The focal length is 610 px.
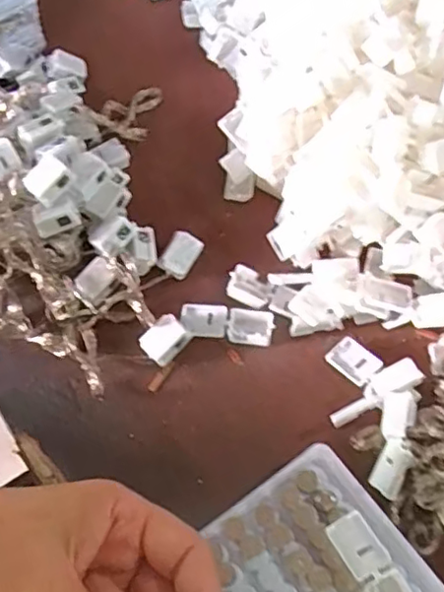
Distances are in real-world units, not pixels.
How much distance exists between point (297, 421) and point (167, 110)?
253 millimetres

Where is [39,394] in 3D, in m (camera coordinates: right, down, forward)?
(-0.108, 0.058, 0.359)

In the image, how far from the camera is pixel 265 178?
0.403 meters

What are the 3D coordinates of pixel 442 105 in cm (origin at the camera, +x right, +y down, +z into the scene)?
(12.9, -11.1, 36.6)

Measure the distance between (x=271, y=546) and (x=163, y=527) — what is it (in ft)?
0.256

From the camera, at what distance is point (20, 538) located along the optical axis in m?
0.223

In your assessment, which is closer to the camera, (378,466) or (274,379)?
(378,466)

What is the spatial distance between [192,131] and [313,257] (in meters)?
0.141

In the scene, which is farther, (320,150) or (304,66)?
(304,66)

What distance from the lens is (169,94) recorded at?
47.7cm

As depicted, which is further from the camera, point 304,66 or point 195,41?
point 195,41

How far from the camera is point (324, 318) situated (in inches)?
14.54

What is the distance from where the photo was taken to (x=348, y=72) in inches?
15.63

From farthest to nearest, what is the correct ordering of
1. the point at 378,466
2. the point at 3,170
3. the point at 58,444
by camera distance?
the point at 3,170, the point at 58,444, the point at 378,466

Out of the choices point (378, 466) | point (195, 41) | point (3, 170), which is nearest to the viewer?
point (378, 466)

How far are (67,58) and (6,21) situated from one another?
49 mm

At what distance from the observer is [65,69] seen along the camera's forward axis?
1.515 ft

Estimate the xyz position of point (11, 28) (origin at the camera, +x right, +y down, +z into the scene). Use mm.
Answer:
(-157, -199, 461)

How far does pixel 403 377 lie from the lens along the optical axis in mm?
335

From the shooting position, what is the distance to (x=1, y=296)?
0.383 metres

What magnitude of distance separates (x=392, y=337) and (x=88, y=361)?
0.185 m

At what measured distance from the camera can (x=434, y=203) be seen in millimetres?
362

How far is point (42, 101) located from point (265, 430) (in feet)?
0.882
